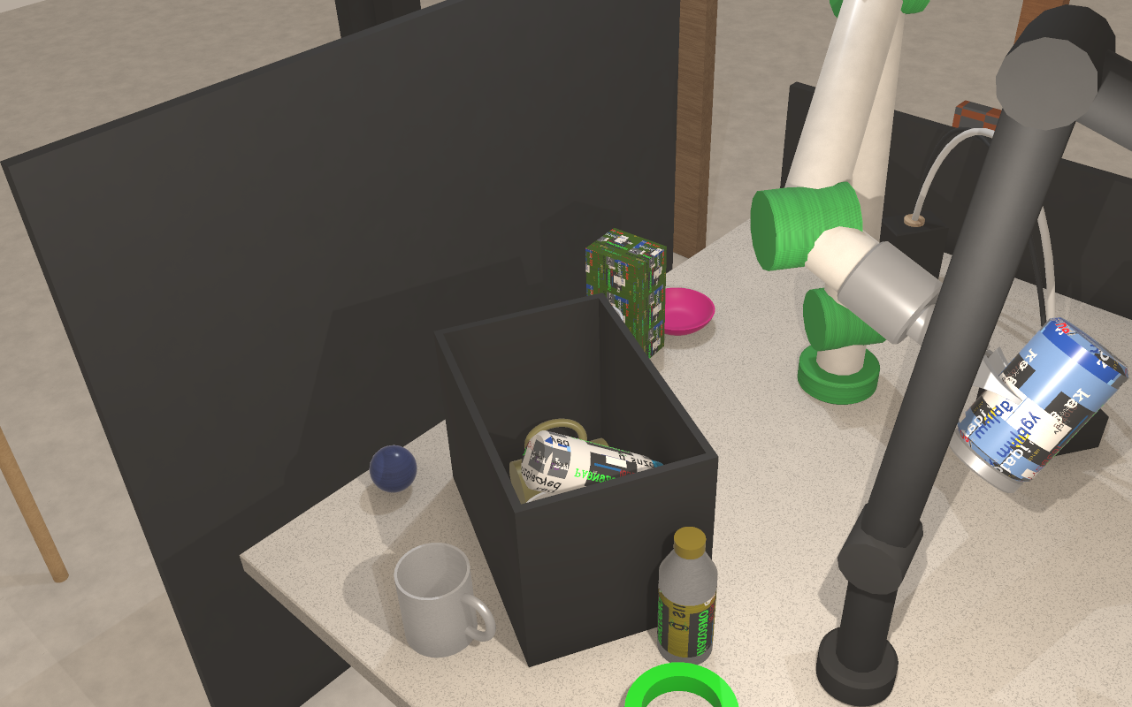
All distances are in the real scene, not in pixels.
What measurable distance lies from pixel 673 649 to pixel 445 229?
0.798m

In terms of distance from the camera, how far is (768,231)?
3.407 feet

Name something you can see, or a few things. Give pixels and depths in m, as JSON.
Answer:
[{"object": "ball", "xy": [393, 468], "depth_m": 1.261}, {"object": "jar", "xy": [1046, 410], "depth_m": 0.932}]

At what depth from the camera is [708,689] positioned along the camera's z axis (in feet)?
3.398

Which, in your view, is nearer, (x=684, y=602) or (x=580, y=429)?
(x=684, y=602)

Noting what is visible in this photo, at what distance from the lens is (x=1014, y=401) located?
937mm

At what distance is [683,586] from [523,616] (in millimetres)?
159

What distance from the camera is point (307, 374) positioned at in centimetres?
154.1

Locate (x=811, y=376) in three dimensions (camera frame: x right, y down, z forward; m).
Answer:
(0.319, 0.029, 1.396)

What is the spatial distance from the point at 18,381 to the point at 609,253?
1.834m

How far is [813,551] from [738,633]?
0.146m

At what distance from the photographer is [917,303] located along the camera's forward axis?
3.220ft

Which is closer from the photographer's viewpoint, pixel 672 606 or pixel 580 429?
pixel 672 606

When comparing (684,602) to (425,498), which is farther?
(425,498)

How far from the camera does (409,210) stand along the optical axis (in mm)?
1562

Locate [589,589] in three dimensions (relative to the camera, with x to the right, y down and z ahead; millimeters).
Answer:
(23, 230, 1049)

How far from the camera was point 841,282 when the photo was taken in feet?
3.352

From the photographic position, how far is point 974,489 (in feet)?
4.156
